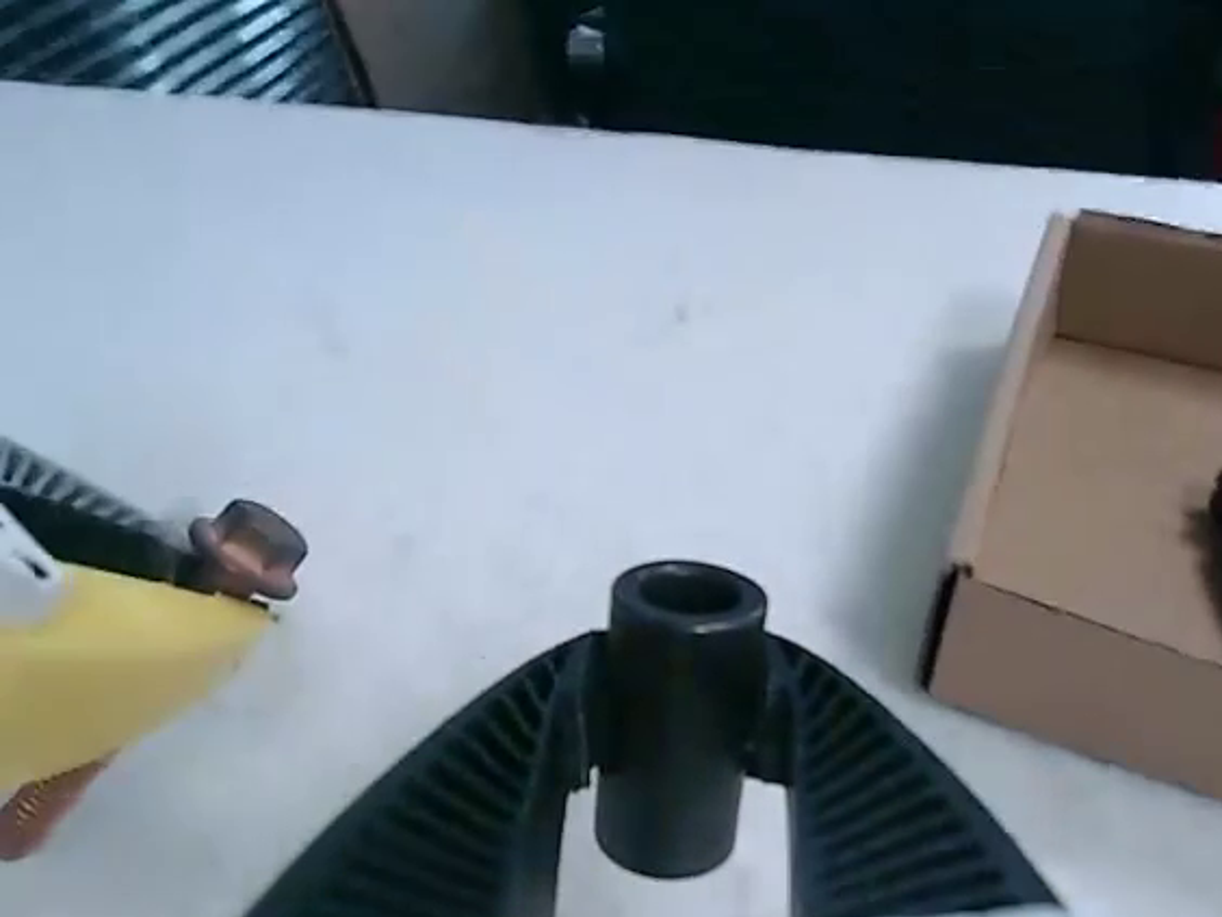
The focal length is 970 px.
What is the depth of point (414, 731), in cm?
21.7
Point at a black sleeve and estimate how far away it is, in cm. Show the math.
Position in the image: (681, 716)
Edge pixels: (654, 876), (696, 562)
Span in pixels = √((696 − 654)² + (876 − 562)²) = 317 px
True span ≈ 4.2 cm
Depth = focal length × true span / span in pixels = 970 × 4.2 / 317 = 12.9 cm
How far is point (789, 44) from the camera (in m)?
0.654
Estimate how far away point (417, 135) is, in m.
0.432
